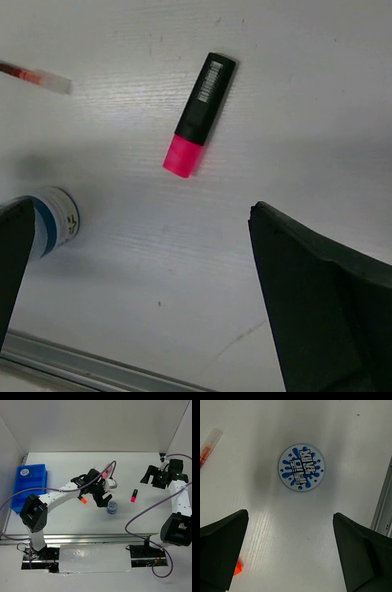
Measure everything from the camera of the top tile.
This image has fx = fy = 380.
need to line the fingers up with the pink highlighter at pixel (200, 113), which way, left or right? right
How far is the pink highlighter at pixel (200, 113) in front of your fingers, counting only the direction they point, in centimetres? 14.6cm
